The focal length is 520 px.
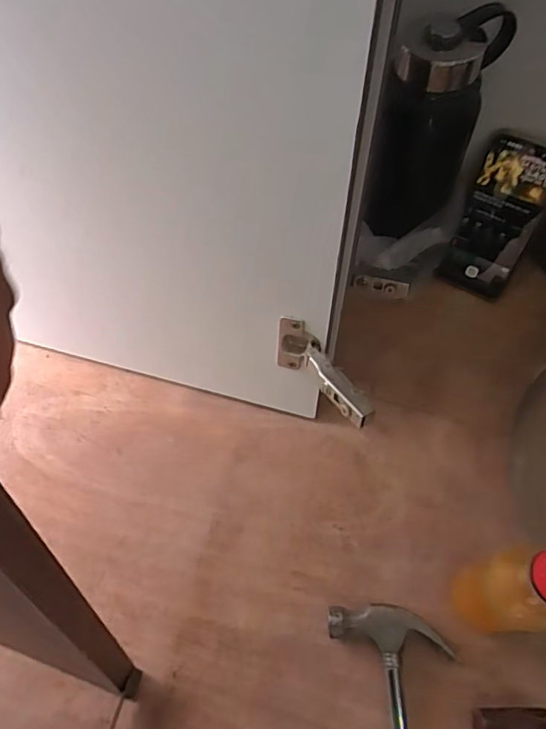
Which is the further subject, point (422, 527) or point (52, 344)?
point (52, 344)

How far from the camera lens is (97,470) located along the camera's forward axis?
508mm

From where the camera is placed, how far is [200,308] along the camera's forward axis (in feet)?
1.660

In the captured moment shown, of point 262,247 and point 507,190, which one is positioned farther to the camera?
point 507,190

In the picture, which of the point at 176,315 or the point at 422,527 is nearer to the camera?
the point at 422,527

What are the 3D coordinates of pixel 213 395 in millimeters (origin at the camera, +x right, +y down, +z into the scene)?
(-61, 31, 533)

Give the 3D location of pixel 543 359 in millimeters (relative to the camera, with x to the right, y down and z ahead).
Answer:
(283, -5, 542)

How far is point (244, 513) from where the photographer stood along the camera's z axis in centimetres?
48.8

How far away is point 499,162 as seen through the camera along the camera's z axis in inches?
19.39

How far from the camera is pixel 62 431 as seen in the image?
20.74 inches

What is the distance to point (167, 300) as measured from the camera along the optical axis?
51.7 cm

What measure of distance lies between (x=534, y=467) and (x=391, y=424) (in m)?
0.135

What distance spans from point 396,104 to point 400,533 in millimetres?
367

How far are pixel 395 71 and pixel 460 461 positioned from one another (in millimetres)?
343

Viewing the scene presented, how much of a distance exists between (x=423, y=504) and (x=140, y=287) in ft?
1.128

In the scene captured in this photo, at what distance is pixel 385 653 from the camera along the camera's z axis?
0.417 meters

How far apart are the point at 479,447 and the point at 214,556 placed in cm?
26.8

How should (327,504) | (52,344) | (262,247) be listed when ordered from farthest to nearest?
(52,344) > (327,504) > (262,247)

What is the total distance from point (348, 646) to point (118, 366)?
341mm

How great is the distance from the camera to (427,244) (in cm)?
48.4

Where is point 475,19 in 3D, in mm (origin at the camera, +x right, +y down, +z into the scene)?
(150, -255, 374)

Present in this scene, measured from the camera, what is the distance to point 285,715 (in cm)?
41.5

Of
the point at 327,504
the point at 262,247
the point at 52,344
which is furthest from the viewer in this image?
the point at 52,344
